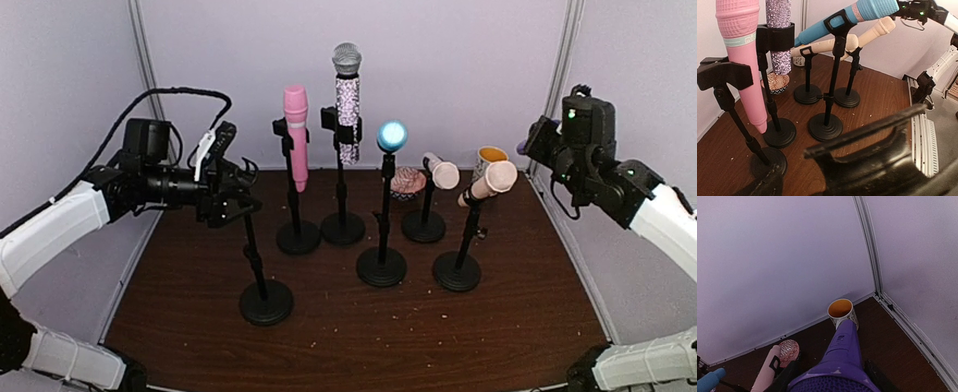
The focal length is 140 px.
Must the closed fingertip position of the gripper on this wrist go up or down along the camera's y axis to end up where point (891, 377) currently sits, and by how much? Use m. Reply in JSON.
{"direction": "down", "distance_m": 0.195}

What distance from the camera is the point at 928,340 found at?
374 mm

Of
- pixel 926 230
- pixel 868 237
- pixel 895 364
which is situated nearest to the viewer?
pixel 926 230

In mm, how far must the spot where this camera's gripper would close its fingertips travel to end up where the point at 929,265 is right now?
323

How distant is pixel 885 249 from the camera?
0.445m

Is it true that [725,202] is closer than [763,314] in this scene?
Yes

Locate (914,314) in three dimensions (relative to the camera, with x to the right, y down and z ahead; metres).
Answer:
(0.306, 0.076, 0.428)

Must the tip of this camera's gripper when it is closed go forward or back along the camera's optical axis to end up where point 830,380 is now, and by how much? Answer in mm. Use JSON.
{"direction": "back", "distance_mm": 31}

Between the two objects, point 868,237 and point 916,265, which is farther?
point 868,237

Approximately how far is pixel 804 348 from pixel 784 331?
0.158 meters

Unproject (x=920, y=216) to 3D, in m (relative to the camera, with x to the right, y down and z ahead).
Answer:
(0.197, -0.165, 0.224)

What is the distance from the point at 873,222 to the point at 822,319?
45.1 cm

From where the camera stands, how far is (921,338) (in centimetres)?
39.8

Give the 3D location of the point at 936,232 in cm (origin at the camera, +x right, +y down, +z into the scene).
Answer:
(21.7, -12.3, 20.3)

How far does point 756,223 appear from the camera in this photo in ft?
1.166

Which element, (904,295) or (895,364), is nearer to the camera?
(895,364)

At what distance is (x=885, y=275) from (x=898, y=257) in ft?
0.493

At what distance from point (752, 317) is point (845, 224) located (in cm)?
53.0

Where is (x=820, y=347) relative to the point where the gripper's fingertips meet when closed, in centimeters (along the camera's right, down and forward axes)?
(-3.5, 15.4, 40.9)

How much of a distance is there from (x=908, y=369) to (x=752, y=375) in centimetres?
61.9

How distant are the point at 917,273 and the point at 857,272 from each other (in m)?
0.268

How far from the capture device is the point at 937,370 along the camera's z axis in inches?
11.00

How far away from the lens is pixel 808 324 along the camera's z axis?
0.620 meters

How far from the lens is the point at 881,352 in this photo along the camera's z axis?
1.323 feet

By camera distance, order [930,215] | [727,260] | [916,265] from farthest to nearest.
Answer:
[727,260], [916,265], [930,215]

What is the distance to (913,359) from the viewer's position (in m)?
0.341

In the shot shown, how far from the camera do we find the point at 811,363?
459mm
